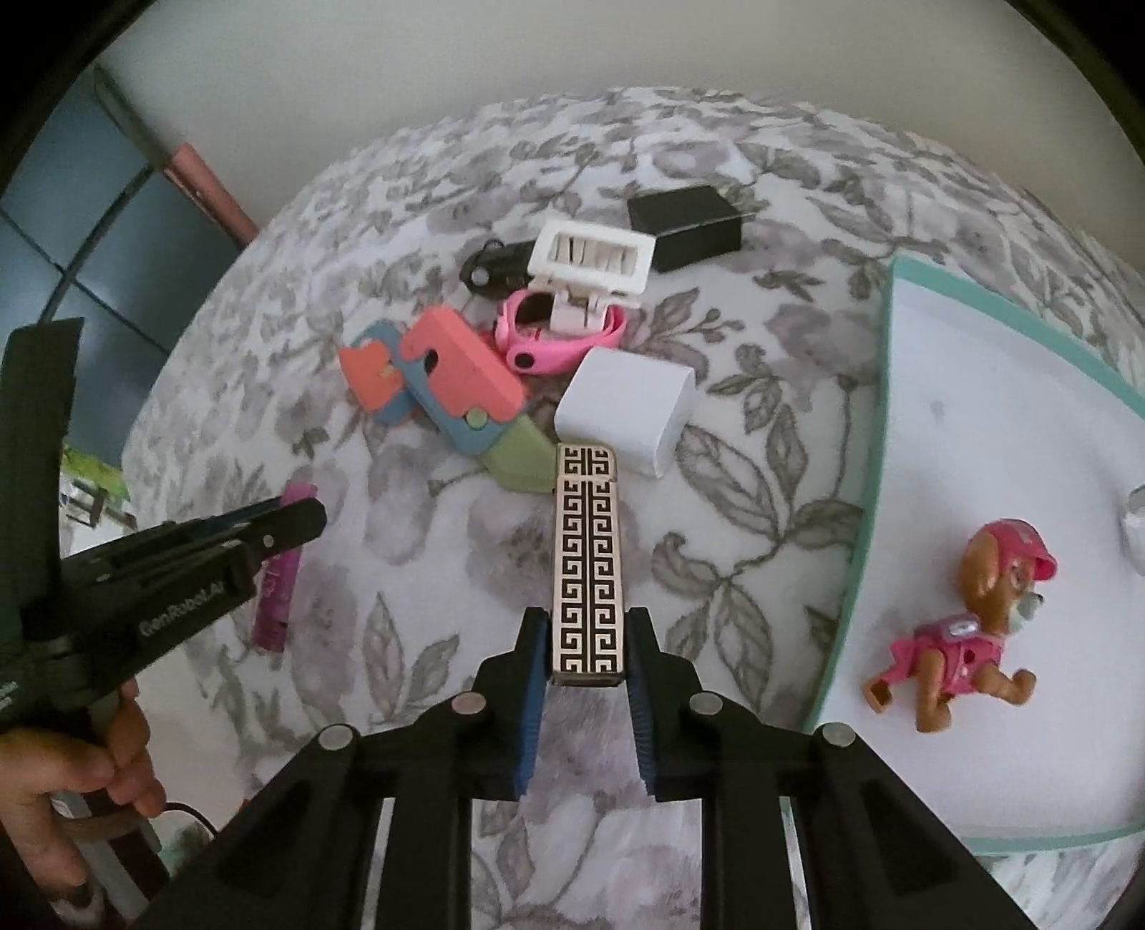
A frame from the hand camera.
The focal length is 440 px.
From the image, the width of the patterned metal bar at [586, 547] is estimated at 1.8 cm.
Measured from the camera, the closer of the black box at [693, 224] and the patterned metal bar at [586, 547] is the patterned metal bar.
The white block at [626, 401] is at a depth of 15.5 cm.
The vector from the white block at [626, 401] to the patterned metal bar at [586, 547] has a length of 6.0 cm.
